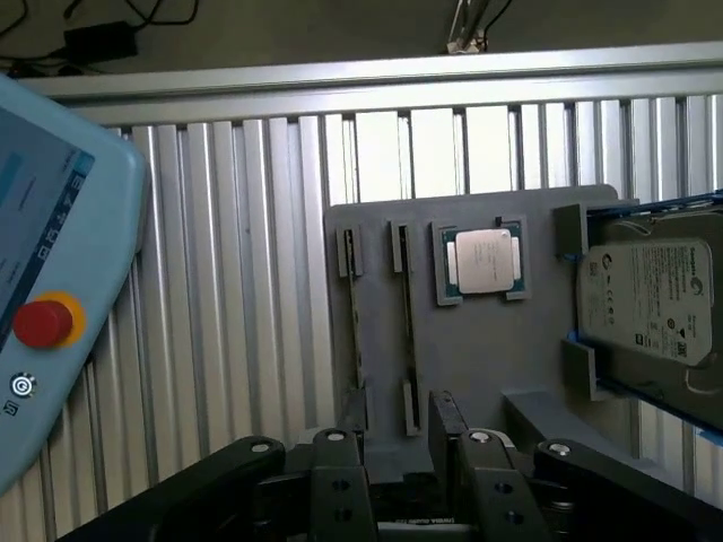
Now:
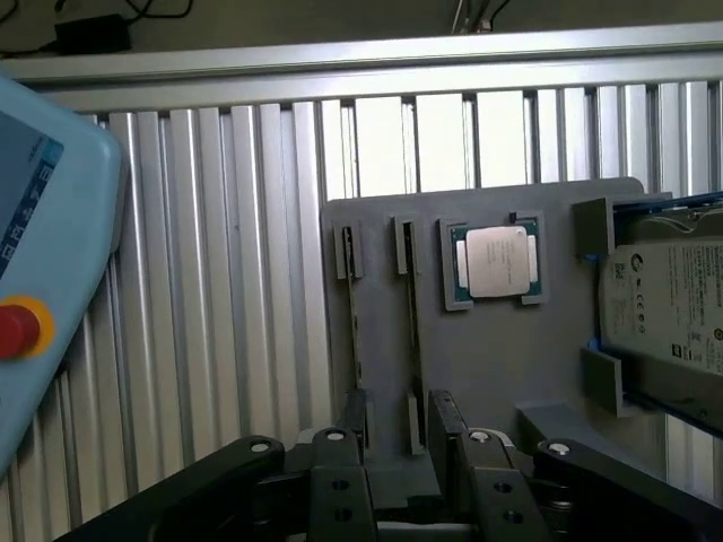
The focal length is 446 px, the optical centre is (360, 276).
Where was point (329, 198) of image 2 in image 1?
[332, 203]
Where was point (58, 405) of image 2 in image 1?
[85, 393]
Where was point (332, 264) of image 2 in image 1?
[335, 264]
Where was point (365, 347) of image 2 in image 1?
[365, 338]
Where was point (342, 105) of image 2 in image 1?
[344, 119]
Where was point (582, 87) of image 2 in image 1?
[561, 102]
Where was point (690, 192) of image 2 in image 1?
[660, 197]
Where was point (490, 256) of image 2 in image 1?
[478, 256]
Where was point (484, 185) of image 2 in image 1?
[472, 192]
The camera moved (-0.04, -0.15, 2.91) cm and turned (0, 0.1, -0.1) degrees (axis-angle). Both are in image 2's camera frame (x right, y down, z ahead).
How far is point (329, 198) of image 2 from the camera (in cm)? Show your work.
Match in image 1: (332, 203)
Lens distortion: small
Without the rotation = (332, 203) rotated by (0, -0.1, 0.1) degrees = (331, 203)
Parallax in y = 203 - 198 = 5 px, too small to triangulate
Depth by eye ≈ 29.1 cm
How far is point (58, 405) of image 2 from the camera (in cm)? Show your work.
Match in image 1: (85, 393)
Lens distortion: small
Without the rotation = (85, 393) rotated by (0, -0.1, 0.1) degrees = (84, 393)
Parallax in x = 84 - 58 = 26 px
Pixels from centre = 84 - 360 = -276 px
Depth = (focal length * move right - pixels from centre * move ahead) / parallax = (446 * (-0.04) - (-276) * 2.91) / 26 = (-17.84 - (-803.16)) / 26 = 785.32 / 26 = 30.2 cm
